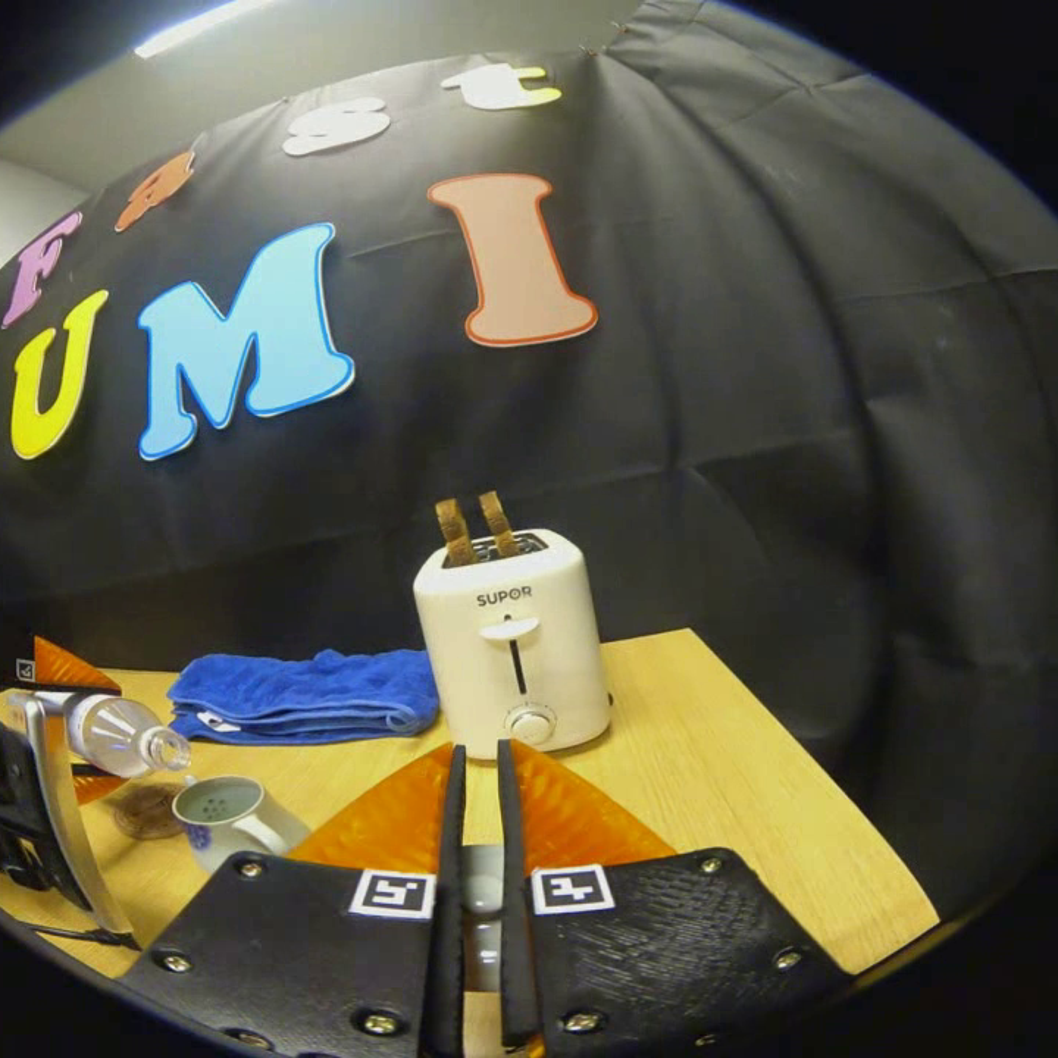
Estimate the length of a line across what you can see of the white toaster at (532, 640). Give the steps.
Physical span: about 11.6 cm
Edges: (429, 661), (596, 628)
Apparent span = sqrt((596 - 429)^2 + (661 - 628)^2) = 170 px
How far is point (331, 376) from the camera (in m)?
0.491
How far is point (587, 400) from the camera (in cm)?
49.7
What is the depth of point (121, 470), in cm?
54.4
